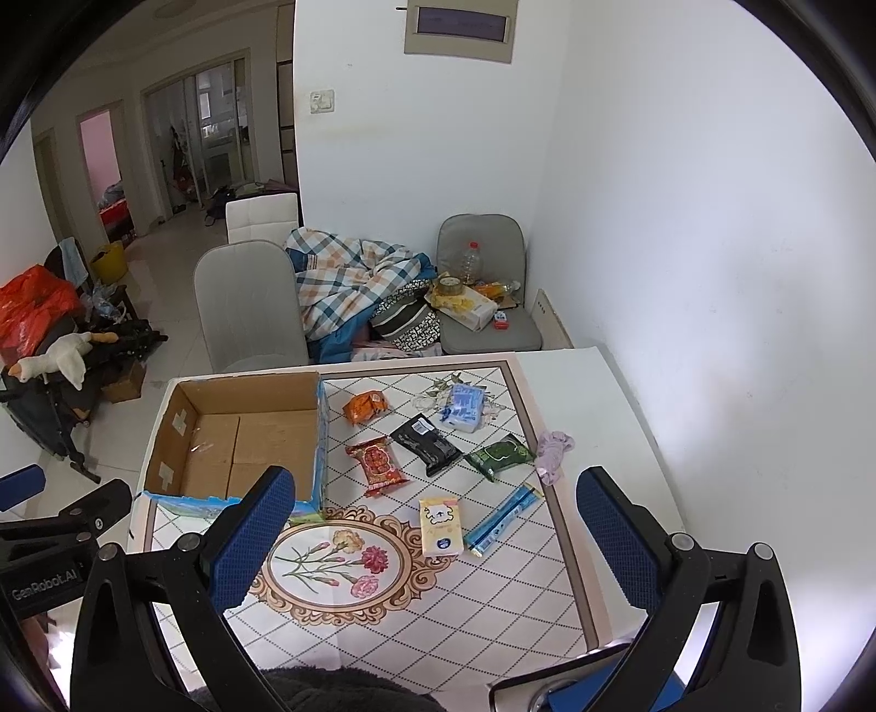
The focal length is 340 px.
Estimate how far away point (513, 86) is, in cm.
89.4
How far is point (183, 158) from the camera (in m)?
3.081
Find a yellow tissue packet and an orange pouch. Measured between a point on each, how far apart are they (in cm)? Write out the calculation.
Yellow tissue packet: at (441, 526), depth ≈ 49.6 cm
Orange pouch: at (366, 406), depth ≈ 65.2 cm
Offset across the image ≈ 23.0 cm
Depth offset = 65.2 − 49.6 = 15.6 cm
Distance = √(offset across the image² + depth offset²) = √(23.0² + 15.6²) = 27.8 cm
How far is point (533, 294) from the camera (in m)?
1.408
